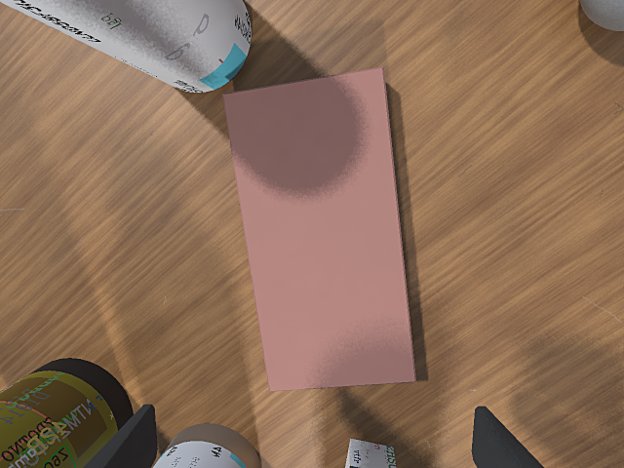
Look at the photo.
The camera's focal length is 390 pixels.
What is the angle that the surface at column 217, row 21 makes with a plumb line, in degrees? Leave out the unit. 0
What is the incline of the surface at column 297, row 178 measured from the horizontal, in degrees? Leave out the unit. 0
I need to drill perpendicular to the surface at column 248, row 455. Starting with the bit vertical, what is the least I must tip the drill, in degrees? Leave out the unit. 90
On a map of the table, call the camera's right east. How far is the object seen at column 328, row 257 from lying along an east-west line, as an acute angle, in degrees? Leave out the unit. 82
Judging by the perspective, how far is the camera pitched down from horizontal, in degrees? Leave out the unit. 79
